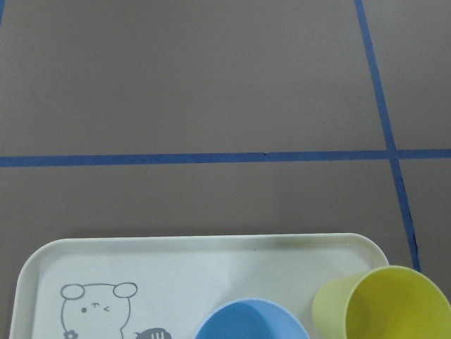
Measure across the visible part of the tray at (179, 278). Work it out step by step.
Real size ≈ 24.8 cm
Opposite edges: (17, 286), (320, 286)
Apparent size = 320 - 17 = 303 px
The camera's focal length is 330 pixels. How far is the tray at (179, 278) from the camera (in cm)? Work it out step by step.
Depth = focal length · real size / apparent size = 330 · 24.8 / 303 = 27.0 cm
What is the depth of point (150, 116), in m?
0.317
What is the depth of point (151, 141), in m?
0.310
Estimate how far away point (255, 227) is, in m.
0.297
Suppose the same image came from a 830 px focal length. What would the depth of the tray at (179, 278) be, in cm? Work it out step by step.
Depth = focal length · real size / apparent size = 830 · 24.8 / 303 = 67.9 cm
